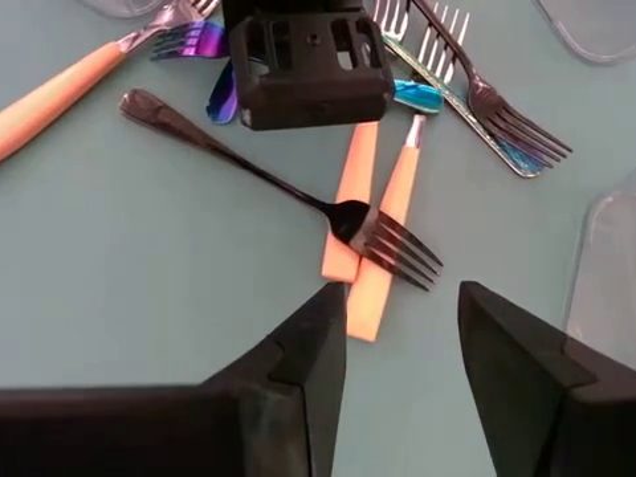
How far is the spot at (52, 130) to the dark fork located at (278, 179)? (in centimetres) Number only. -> 13.1
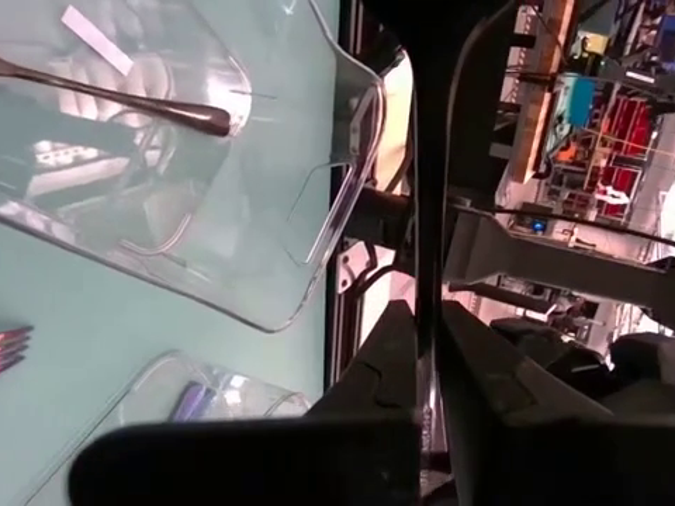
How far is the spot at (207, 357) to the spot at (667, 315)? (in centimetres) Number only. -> 40.6
